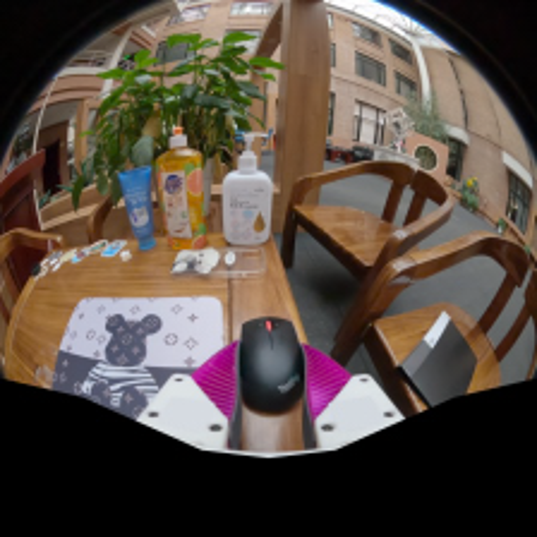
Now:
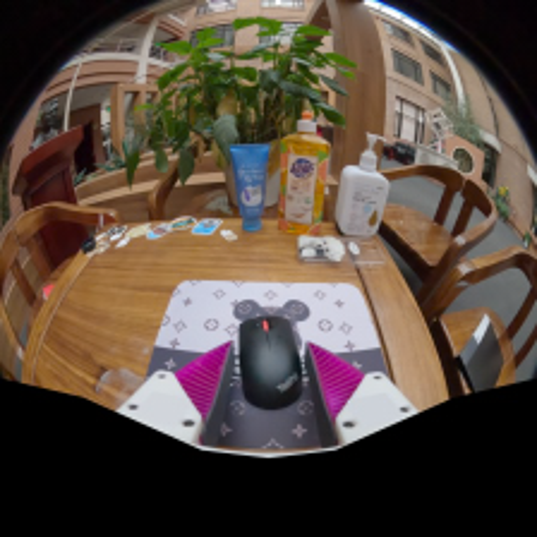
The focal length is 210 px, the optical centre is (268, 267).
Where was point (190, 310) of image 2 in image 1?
[81, 322]
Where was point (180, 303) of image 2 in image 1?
[77, 317]
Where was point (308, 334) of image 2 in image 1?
[152, 347]
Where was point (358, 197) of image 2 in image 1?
[235, 203]
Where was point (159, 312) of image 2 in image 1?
[64, 325]
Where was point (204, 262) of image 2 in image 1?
[100, 282]
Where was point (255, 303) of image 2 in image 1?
[121, 317]
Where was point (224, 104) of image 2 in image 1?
[149, 124]
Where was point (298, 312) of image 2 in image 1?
[151, 326]
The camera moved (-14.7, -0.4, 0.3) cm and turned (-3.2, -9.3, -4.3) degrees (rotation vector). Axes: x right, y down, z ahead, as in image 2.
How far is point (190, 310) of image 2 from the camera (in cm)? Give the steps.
Same point in image 1: (81, 322)
Lens distortion: too large to triangulate
Depth by eye ≈ 24.4 cm
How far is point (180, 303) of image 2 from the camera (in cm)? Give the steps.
Same point in image 1: (77, 317)
Lens distortion: too large to triangulate
Depth by eye ≈ 25.2 cm
